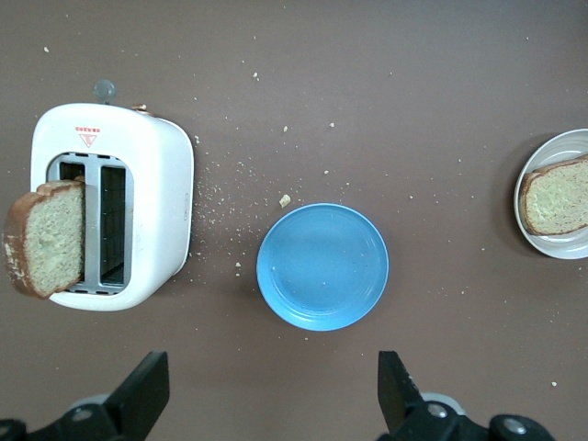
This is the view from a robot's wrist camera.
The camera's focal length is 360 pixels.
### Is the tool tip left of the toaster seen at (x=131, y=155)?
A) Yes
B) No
B

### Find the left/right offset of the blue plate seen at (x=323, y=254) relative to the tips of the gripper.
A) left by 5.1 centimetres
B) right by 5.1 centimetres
B

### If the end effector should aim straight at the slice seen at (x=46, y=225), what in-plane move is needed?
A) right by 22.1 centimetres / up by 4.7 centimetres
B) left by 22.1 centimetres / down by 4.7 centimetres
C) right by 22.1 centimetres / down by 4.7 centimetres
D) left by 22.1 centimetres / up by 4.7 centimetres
D

